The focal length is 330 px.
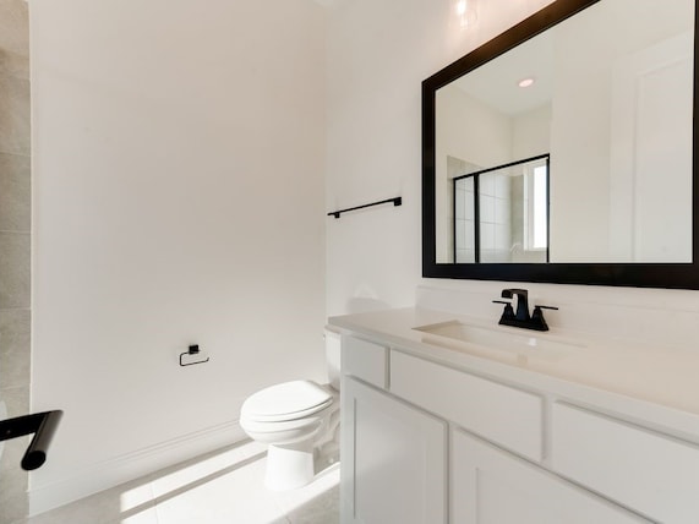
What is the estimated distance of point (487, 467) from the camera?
790 mm

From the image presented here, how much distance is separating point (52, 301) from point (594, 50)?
7.39 feet

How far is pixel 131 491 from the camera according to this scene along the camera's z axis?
1.55 metres

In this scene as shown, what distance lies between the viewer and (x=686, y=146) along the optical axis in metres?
0.86

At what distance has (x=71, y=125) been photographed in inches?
57.4

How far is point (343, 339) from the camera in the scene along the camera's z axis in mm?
1269

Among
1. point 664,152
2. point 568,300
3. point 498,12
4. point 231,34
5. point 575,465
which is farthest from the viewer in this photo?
point 231,34

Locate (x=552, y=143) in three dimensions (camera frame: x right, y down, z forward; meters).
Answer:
(0.71, -0.41, 1.14)

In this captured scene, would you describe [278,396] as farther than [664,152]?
Yes

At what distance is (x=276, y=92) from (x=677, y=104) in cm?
191

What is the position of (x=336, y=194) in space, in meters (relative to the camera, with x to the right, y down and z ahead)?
(-0.09, -0.45, 2.17)

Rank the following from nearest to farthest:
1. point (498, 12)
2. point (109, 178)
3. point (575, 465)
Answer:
point (575, 465) < point (498, 12) < point (109, 178)

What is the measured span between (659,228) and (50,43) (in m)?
2.37

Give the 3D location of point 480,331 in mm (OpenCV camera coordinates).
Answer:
(483, 255, 1194)

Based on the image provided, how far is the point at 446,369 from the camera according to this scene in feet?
2.90

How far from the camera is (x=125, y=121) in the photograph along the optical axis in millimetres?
1586

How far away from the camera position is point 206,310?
1.81m

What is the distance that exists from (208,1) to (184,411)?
7.36 feet

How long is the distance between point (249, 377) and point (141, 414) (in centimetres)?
55

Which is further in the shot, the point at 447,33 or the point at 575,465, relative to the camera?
the point at 447,33

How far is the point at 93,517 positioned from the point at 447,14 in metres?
2.69

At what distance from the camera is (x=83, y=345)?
4.86 ft

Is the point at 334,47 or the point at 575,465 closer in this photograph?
the point at 575,465
